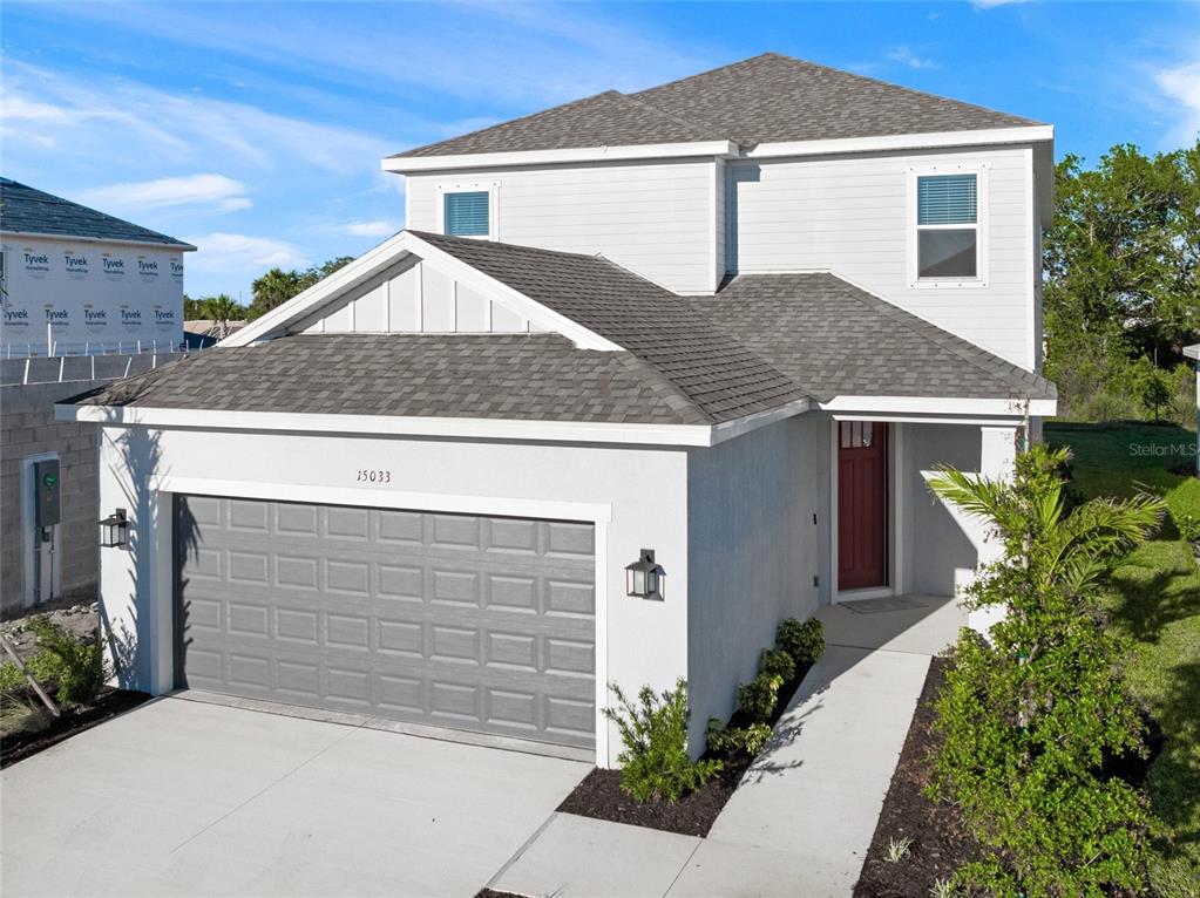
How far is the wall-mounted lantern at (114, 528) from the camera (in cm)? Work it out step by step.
Endpoints: (118, 508), (118, 549)
Actual size ~ 40.8 cm
Apparent size = 549 - 508 = 41 px
Focal length ~ 1040 px
Distance = focal length * actual size / apparent size = 1040 * 40.8 / 41 = 1034.9 cm
